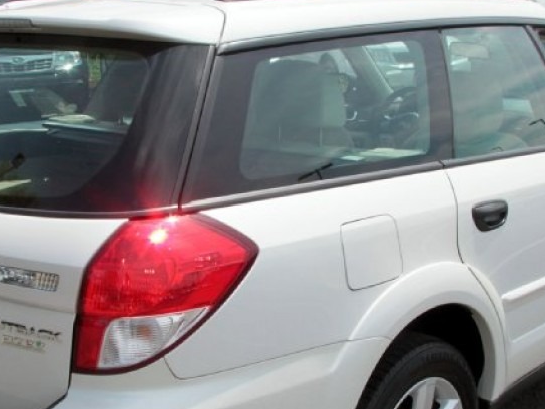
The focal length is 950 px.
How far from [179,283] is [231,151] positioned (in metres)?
0.41

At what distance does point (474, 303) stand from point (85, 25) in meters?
1.44

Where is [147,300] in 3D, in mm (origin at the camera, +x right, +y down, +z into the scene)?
(-291, 223, 2195)

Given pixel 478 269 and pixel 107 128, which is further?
pixel 478 269

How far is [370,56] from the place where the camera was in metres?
2.98

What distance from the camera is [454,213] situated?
9.52 feet

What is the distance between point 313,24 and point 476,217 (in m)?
0.80

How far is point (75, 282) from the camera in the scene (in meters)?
2.19

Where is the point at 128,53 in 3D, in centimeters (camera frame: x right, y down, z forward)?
(-38, -40, 251)

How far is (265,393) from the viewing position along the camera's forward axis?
233cm

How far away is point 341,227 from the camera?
2535 millimetres

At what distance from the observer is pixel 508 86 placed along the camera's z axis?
347cm

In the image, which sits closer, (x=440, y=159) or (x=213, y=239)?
(x=213, y=239)

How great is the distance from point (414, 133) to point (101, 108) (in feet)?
3.38

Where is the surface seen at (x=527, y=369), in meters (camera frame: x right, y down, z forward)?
(0.93, 0.60, 3.42)

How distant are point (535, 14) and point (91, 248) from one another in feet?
7.34

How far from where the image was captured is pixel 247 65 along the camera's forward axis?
2.56m

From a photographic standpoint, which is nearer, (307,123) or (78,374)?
(78,374)

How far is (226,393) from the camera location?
2.27 m

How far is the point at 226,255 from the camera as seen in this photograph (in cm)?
229

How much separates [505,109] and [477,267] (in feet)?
2.30
